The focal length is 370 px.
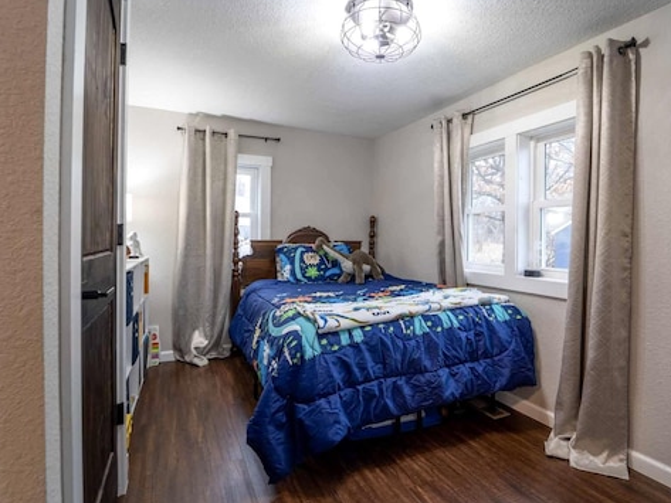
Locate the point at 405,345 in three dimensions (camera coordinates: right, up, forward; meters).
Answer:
(0.37, -0.48, 1.93)

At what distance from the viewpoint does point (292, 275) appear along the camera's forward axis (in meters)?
3.43

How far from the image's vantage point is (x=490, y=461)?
1.89 meters

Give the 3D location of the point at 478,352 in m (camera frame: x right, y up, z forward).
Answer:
(0.84, -0.58, 2.12)

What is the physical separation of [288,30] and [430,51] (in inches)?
33.5

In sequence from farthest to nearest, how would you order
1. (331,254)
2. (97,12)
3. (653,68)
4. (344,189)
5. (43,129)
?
(344,189) > (331,254) > (653,68) > (97,12) > (43,129)

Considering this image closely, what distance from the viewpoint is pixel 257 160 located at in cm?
379

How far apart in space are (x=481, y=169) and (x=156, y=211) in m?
2.89

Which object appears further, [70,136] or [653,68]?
[653,68]

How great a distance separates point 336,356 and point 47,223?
1.32m

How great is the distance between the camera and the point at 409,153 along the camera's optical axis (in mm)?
3623

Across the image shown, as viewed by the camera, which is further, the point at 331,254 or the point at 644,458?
the point at 331,254

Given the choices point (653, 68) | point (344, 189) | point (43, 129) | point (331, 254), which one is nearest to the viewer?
point (43, 129)

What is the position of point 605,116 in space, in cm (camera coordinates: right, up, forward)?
(138, 69, 179)

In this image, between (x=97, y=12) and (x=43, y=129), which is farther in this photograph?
(x=97, y=12)

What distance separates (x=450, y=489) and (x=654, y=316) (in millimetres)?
1287

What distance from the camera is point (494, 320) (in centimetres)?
222

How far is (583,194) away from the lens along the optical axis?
191 centimetres

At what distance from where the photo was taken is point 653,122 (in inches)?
67.5

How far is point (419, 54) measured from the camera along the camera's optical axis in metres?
2.26

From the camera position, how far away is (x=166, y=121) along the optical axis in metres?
3.51

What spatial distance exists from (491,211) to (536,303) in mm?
817

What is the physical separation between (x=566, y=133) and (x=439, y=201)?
1011 mm
